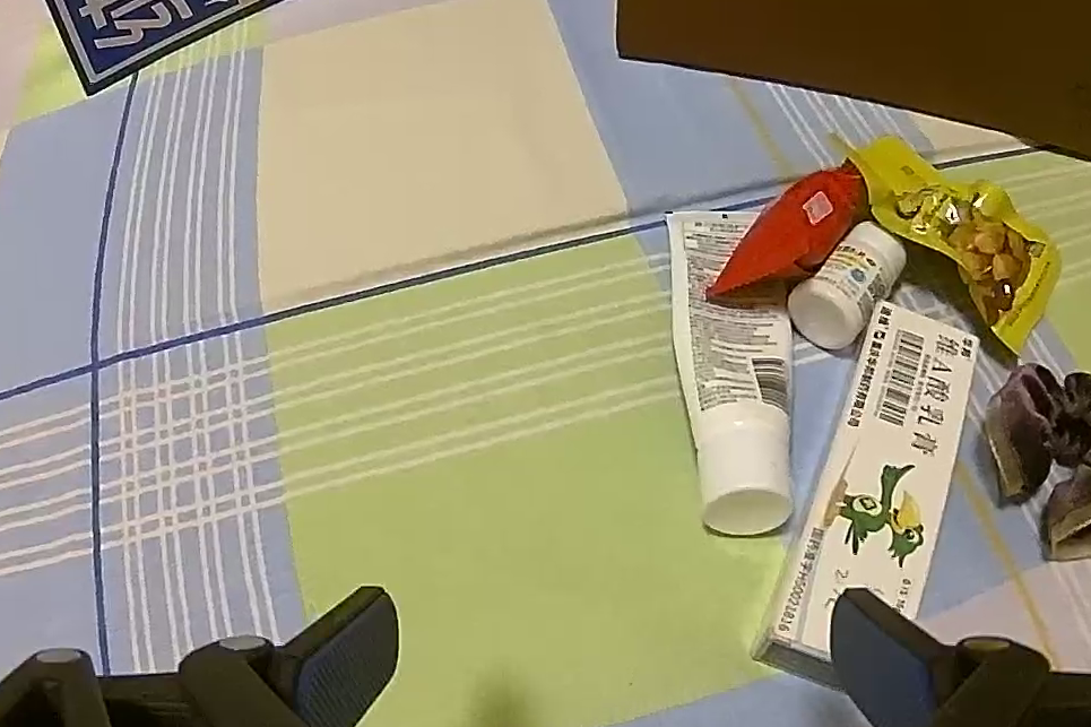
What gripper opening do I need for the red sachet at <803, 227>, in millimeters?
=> 27 millimeters
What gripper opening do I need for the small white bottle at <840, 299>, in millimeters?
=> 24 millimeters
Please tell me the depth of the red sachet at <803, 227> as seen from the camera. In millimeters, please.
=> 279 millimeters
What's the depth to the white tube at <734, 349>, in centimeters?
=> 27.9 centimeters
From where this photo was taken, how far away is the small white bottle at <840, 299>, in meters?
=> 0.278 meters
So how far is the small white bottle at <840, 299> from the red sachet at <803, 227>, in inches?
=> 1.1 inches
